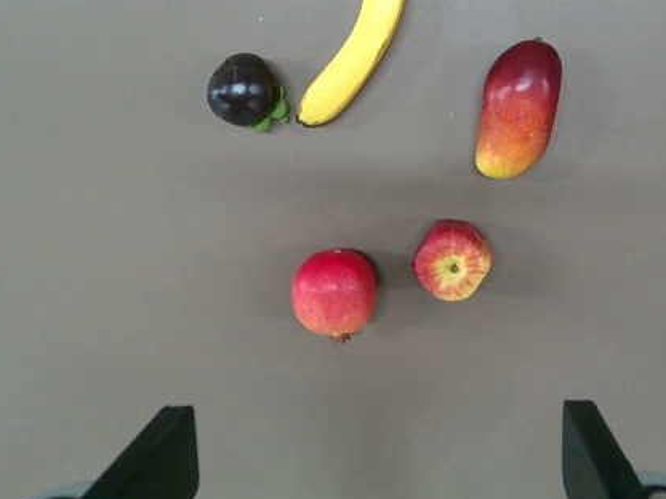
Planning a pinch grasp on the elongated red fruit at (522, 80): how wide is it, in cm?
Approximately 6.1 cm

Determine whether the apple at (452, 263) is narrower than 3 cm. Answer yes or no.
No

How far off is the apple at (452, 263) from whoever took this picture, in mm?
Approximately 538 mm

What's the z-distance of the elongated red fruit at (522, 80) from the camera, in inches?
Approximately 19.8 in

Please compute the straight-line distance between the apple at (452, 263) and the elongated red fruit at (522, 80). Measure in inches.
Approximately 6.5 in

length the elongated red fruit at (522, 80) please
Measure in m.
Approximately 0.115 m

